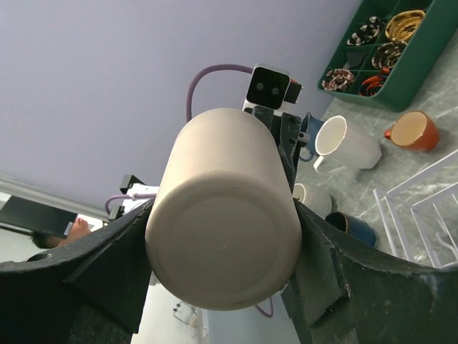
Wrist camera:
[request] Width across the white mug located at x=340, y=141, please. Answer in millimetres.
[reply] about 123 millimetres
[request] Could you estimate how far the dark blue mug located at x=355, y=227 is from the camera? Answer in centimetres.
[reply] about 47.7 centimetres
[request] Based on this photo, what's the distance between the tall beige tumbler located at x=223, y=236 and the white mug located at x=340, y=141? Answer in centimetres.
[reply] about 45.5 centimetres
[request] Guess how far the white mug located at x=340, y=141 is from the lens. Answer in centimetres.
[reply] about 50.7 centimetres
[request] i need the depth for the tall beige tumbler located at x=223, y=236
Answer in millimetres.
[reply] about 105 millimetres
